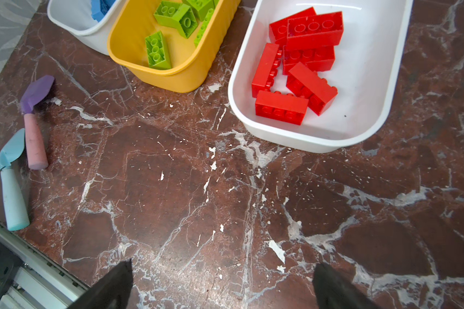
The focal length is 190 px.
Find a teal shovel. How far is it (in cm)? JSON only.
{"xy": [16, 214], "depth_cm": 31.0}
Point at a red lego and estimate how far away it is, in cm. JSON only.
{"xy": [311, 87], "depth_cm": 23.1}
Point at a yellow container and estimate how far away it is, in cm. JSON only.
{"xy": [136, 24], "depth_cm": 31.8}
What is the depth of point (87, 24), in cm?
40.0
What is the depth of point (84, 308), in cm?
6.4
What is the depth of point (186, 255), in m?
0.252
